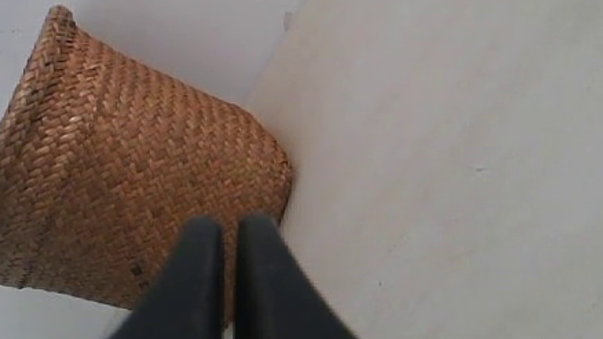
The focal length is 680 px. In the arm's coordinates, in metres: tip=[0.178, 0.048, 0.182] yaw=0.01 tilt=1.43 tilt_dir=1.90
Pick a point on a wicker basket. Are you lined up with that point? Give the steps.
Wicker basket: pixel (116, 182)
Going straight down, the gripper lands: right of the picture
Error right in the picture ~ -0.300 m
Error up in the picture ~ 0.277 m
Picture right, in the arm's axes = (cos(yaw), sin(yaw)) = (cos(0.01), sin(0.01)) = (1.000, 0.010)
Picture up, in the arm's axes = (-sin(yaw), cos(yaw)) = (-0.010, 1.000)
Move = error right * picture right + error up * picture up = -0.300 * (1.000, 0.010) + 0.277 * (-0.010, 1.000) = (-0.303, 0.274) m
Target = tip + move = (0.178, 0.048) + (-0.303, 0.274) = (-0.125, 0.322) m
Distance to move = sqrt((-0.303)**2 + 0.274**2) = 0.409 m
Lined up (within 0.02 m)? 0.409 >= 0.02, so no
